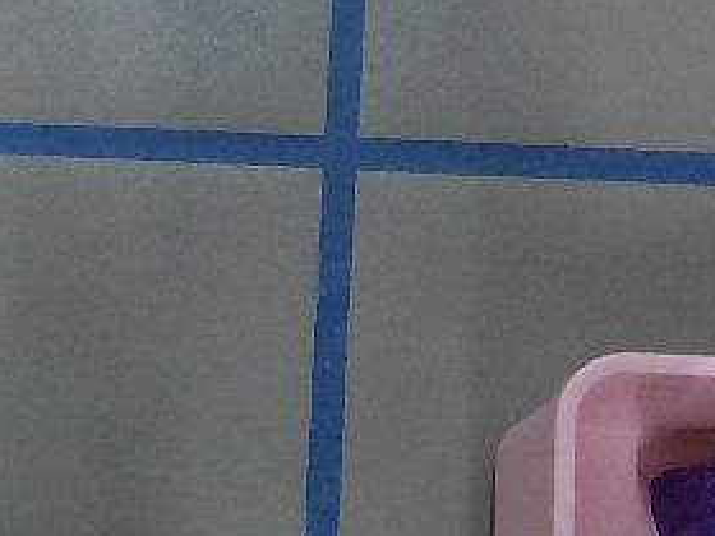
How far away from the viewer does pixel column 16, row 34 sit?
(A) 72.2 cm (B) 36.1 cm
B
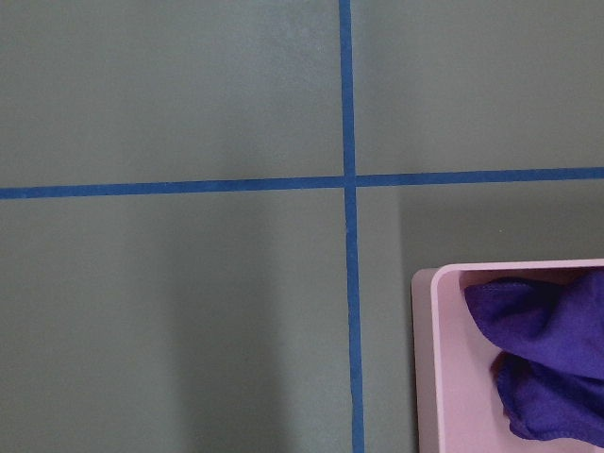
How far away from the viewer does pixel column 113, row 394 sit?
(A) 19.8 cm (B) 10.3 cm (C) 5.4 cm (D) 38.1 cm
D
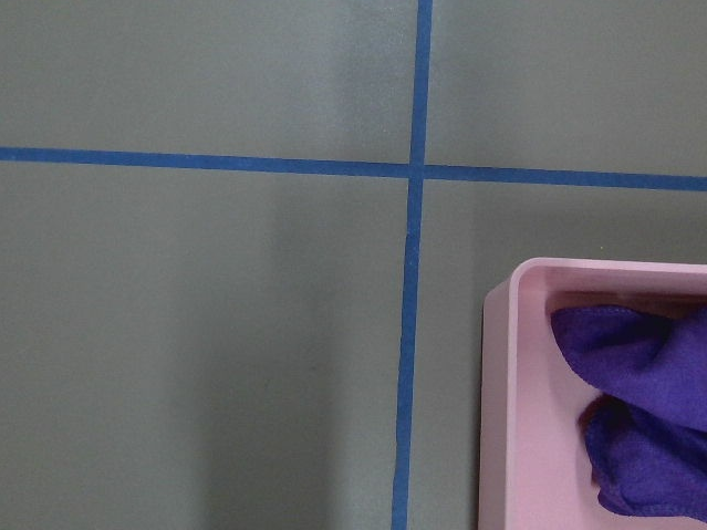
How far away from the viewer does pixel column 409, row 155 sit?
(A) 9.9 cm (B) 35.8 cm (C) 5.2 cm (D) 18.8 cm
B
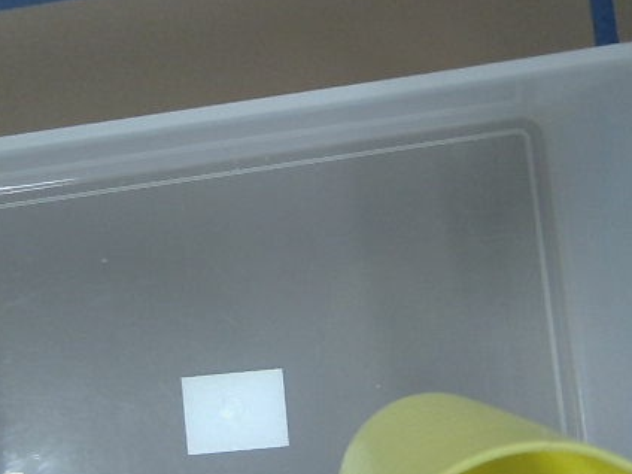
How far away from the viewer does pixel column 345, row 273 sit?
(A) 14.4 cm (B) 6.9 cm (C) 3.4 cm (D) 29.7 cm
D
